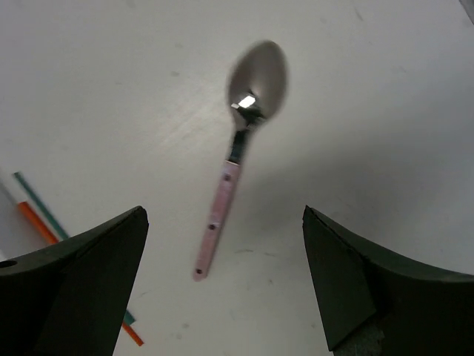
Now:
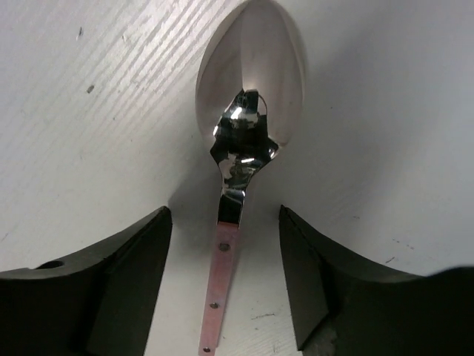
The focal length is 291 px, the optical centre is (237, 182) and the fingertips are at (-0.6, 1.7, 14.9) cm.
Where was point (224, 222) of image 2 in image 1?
[230, 160]
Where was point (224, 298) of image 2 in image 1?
[220, 222]
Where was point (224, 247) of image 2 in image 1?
[226, 177]
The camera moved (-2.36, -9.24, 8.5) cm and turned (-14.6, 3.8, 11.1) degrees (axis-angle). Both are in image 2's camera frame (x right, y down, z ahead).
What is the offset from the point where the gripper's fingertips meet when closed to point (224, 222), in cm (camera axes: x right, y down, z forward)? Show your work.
Same point in image 1: (230, 160)
Lens distortion: small
Without the rotation = (230, 160) rotated by (14.6, -3.8, -11.1) degrees = (198, 86)
Shift in y = 86 - 222 = -136 px
Pixels from centre = 86 - 182 = -96 px
Depth = (focal length * move down - pixels from centre * move ahead) / shift = (291 * (-9.24) - (-96) * 8.5) / (-136) = (-2688.84 - (-816)) / (-136) = -1872.84 / (-136) = 13.8 cm
Right of the camera = (x - centre x) * depth / focal length = (224 - 237) * 13.8 / 291 = -0.6 cm
Down from the camera = (y - centre y) * depth / focal length = (222 - 182) * 13.8 / 291 = 1.9 cm
From the fingertips = (right, down, depth) - fingertips = (-0.6, 1.9, 13.8) - (-0.6, 1.7, 14.9) = (0.0, 0.2, -1.1) cm
Between the fingers? yes
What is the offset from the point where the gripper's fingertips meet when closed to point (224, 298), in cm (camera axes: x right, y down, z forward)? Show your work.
Same point in image 1: (220, 222)
Lens distortion: small
Without the rotation = (220, 222) rotated by (14.6, -3.8, -11.1) degrees = (202, 152)
Shift in y = 152 - 298 = -146 px
Pixels from centre = 152 - 182 = -30 px
Depth = (focal length * move down - pixels from centre * move ahead) / shift = (291 * (-9.24) - (-30) * 8.5) / (-146) = (-2688.84 - (-255)) / (-146) = -2433.84 / (-146) = 16.7 cm
Right of the camera = (x - centre x) * depth / focal length = (224 - 237) * 16.7 / 291 = -0.7 cm
Down from the camera = (y - centre y) * depth / focal length = (298 - 182) * 16.7 / 291 = 6.7 cm
From the fingertips = (right, down, depth) - fingertips = (-0.7, 6.7, 16.7) - (-0.6, 1.7, 14.9) = (-0.1, 5.0, 1.8) cm
Between the fingers? no
